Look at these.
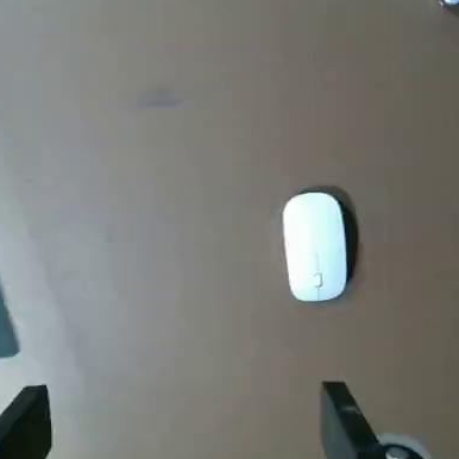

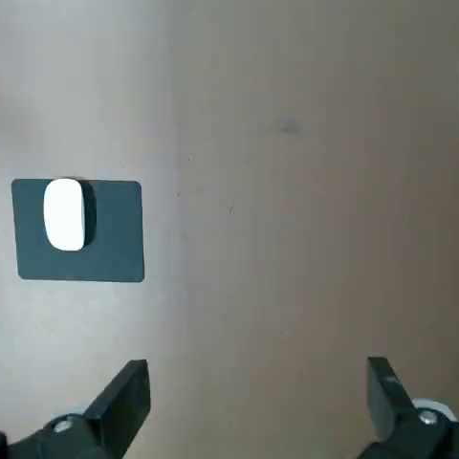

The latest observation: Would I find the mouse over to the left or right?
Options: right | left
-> left
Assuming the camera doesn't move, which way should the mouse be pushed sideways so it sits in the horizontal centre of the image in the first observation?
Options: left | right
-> left
